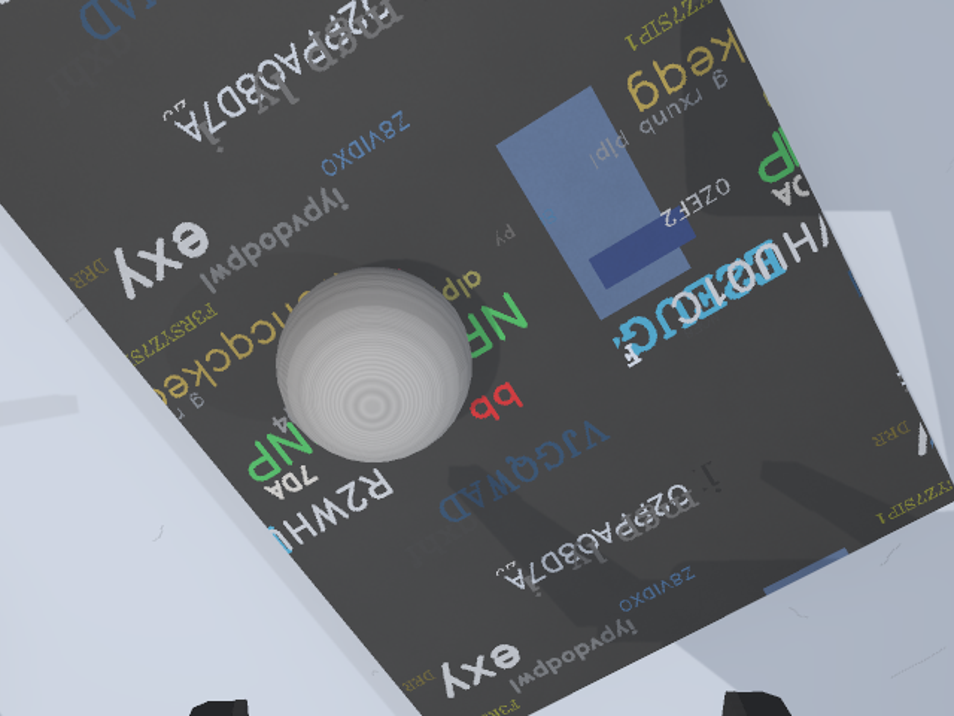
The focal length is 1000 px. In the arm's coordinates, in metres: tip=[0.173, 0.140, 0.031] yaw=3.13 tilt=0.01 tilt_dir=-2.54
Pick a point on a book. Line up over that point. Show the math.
Book: at (568, 258)
Where the gripper would land: (453, 416)
Gap right in the image ≈ 0.029 m
Gap up in the image ≈ 0.024 m
Image right, in the arm's axes = (cos(yaw), sin(yaw)) = (cos(3.13), sin(3.13)) = (-1.000, 0.012)
Image up, in the arm's axes = (-sin(yaw), cos(yaw)) = (-0.012, -1.000)
Move = gap right * image right + gap up * image up = 0.029 * (-1.000, 0.012) + 0.024 * (-0.012, -1.000) = (-0.029, -0.024) m
New position = tip + move = (0.173, 0.140) + (-0.029, -0.024) = (0.144, 0.116) m
Distance to move = sqrt((-0.029)^2 + (-0.024)^2) = 0.038 m
Lined up to begin with (within 0.02 m)? 0.038 >= 0.02, so no
